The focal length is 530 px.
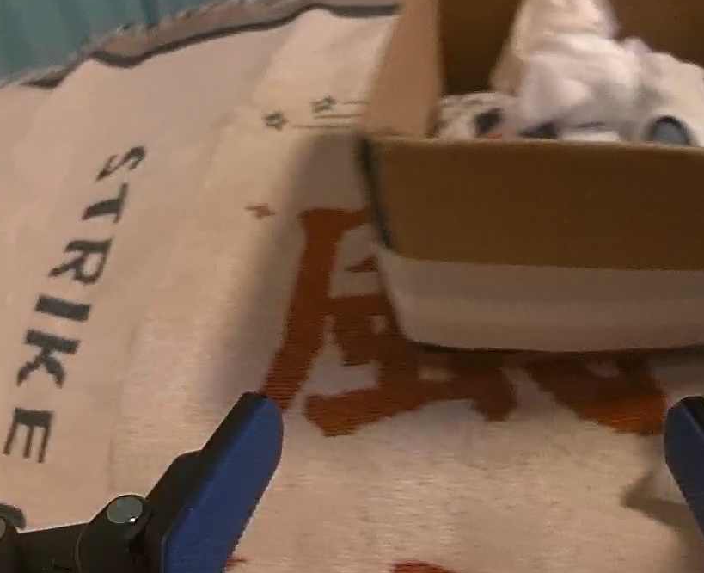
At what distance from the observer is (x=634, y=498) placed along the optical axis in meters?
0.156

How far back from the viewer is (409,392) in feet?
0.686

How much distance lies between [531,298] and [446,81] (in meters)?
0.185

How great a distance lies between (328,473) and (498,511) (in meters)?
0.065

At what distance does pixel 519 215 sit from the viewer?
0.438 ft

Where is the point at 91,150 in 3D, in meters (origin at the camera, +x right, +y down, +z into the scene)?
(-0.210, -0.101, 0.374)

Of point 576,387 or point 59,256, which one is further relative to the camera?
point 59,256

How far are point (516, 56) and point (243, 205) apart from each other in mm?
165

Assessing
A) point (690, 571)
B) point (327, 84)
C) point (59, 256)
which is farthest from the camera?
point (327, 84)

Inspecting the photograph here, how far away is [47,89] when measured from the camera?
45.5 centimetres

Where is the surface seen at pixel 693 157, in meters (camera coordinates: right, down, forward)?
(0.082, -0.031, 0.107)

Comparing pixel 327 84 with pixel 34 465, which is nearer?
pixel 34 465

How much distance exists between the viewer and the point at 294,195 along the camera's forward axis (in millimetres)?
294

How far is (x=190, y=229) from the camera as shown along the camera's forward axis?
28.5cm

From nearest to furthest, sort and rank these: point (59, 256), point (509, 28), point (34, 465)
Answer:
point (34, 465) < point (509, 28) < point (59, 256)

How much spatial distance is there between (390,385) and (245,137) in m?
0.188

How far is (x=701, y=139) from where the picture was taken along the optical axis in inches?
7.46

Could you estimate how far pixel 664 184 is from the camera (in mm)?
114

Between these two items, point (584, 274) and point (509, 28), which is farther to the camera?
point (509, 28)

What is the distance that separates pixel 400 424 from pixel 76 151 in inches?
13.29

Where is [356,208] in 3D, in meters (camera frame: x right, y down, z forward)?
(0.002, -0.041, 0.283)

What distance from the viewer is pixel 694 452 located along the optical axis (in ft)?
0.280

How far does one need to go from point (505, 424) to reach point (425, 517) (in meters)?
0.047
